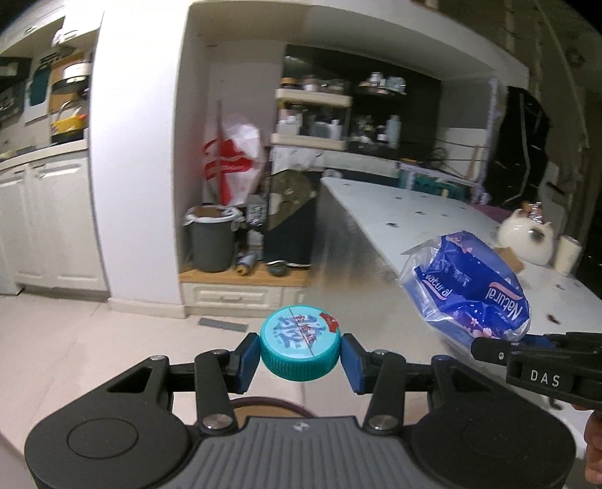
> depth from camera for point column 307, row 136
109.0 centimeters
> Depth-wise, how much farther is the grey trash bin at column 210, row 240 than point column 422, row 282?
96.0 centimeters
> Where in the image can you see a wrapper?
column 466, row 285
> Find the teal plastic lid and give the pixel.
column 300, row 348
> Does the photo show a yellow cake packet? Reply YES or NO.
NO
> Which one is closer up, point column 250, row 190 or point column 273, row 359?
Point column 273, row 359
